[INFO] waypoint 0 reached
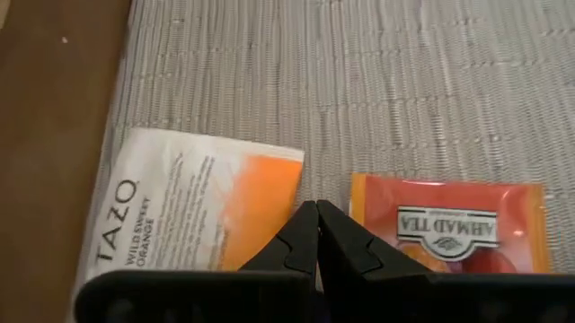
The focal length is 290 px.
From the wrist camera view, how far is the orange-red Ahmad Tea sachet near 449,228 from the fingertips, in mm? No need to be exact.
49 millimetres
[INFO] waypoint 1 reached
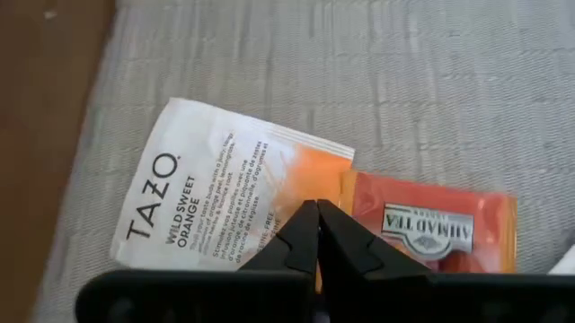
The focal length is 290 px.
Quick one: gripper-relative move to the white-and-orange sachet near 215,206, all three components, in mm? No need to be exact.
39 millimetres left, then 1 millimetre up, then 4 millimetres forward
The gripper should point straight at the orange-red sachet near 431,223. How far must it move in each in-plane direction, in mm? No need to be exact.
42 millimetres right, then 1 millimetre down
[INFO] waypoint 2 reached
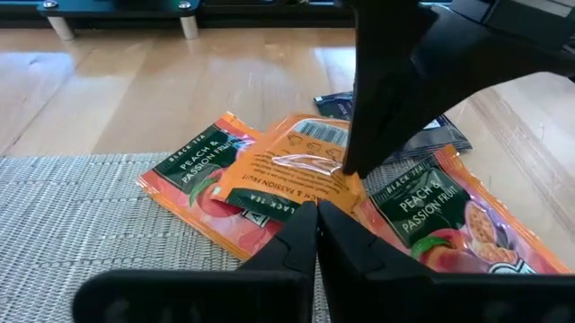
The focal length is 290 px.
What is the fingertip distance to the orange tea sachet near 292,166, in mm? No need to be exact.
37 millimetres
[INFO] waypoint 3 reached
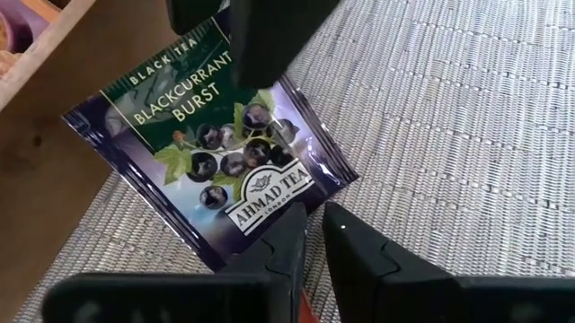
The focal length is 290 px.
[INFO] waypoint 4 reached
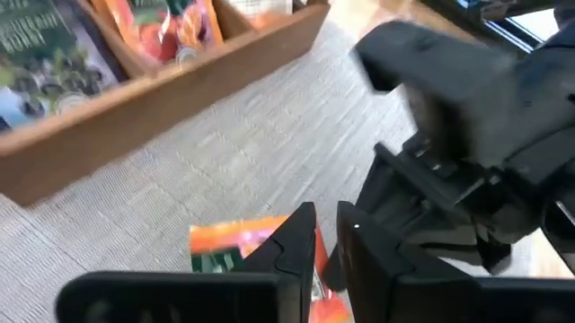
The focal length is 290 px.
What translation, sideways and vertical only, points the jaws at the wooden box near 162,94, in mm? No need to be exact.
80 millimetres left, then 37 millimetres up
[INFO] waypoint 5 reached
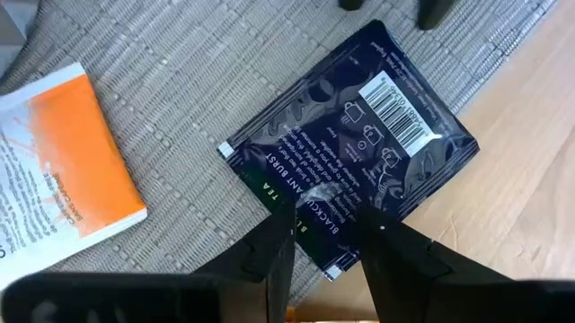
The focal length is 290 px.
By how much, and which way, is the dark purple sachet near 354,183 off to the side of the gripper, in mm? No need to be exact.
12 millimetres right
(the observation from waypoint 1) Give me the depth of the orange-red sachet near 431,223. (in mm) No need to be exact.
106 millimetres
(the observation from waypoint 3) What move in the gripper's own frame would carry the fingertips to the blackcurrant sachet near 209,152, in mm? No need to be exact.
39 millimetres left, then 24 millimetres up, then 2 millimetres forward
